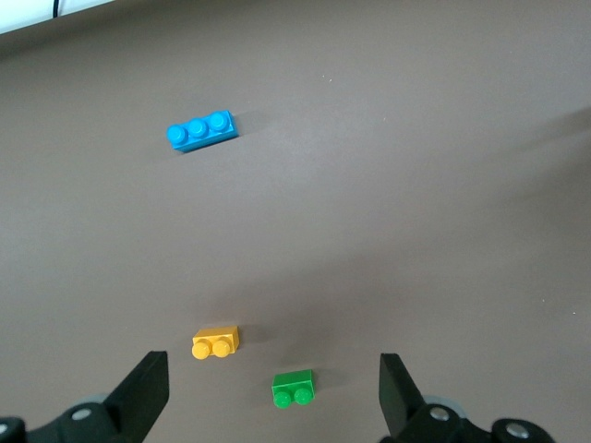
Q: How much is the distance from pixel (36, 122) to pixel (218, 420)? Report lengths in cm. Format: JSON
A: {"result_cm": 56.7}
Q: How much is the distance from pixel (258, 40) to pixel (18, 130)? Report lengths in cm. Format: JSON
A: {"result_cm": 40.7}
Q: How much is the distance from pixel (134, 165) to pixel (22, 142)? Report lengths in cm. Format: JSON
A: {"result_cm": 18.4}
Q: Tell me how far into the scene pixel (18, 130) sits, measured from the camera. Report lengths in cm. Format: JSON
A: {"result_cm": 56.5}
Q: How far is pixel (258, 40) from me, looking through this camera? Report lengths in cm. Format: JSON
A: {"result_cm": 54.5}
